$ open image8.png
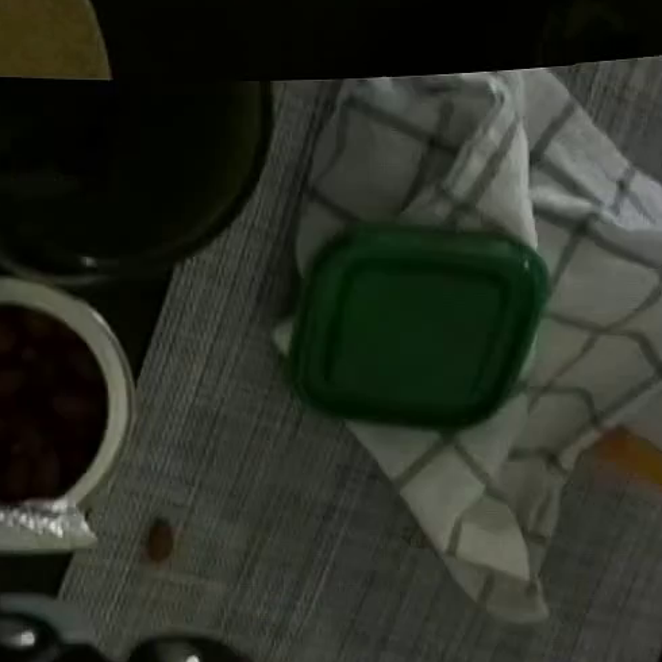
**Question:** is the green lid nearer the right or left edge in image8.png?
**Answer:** right

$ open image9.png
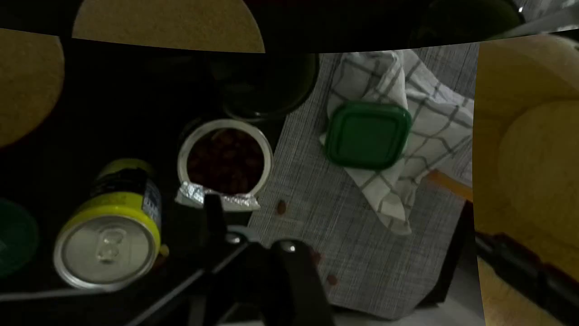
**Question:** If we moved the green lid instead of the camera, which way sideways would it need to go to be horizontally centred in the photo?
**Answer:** left

